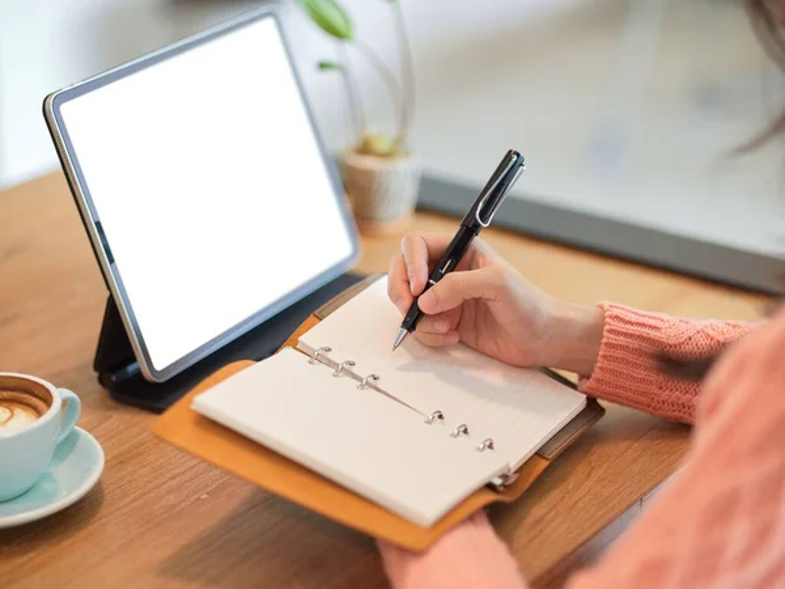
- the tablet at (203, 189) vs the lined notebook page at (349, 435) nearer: The lined notebook page.
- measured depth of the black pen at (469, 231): 105cm.
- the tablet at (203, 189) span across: 18cm.
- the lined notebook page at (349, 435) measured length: 16cm.
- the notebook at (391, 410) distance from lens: 97cm.
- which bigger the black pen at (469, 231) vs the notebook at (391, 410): The notebook.
